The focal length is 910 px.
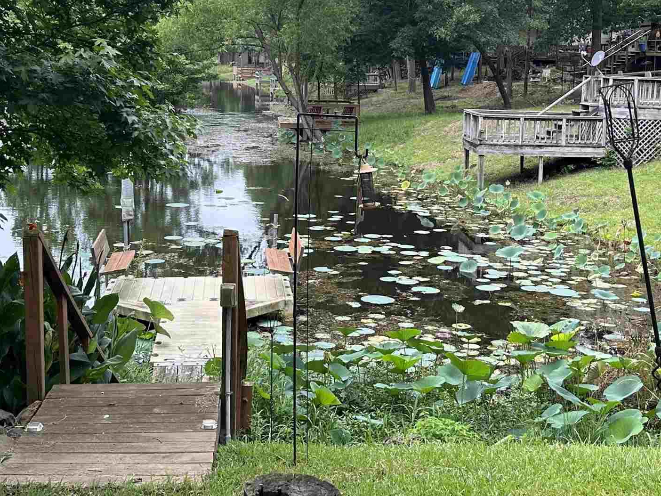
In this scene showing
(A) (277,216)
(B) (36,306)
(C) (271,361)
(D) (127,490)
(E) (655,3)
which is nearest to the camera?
(D) (127,490)

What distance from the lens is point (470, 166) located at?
23.9 metres

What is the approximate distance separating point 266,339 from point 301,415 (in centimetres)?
301

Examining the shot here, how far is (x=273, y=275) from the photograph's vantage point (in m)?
14.2

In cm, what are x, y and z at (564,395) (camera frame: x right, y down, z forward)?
(193, 120, 765)

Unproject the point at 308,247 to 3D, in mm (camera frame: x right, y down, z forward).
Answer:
(-382, -36, 15927)

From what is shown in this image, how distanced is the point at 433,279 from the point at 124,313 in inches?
184

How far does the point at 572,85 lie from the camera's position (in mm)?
33674

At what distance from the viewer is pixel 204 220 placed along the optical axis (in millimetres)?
21158

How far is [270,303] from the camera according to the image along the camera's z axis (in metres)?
12.5

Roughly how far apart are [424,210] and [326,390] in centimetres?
1264

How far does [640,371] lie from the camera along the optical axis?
8759 millimetres

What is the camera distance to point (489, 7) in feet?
101

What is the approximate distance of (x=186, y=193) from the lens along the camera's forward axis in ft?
83.0

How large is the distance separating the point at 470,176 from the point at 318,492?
2049 cm

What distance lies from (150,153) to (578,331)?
20.4ft

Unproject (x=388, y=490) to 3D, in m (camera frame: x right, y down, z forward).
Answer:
(0.31, 1.30, 5.06)

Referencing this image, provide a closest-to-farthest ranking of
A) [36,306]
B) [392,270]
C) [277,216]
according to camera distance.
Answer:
1. [36,306]
2. [392,270]
3. [277,216]

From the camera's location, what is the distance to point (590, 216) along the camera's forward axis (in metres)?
17.8

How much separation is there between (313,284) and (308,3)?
63.2 feet

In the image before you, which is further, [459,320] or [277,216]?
[277,216]

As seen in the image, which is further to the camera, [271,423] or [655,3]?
[655,3]

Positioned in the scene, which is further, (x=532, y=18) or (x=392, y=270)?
(x=532, y=18)
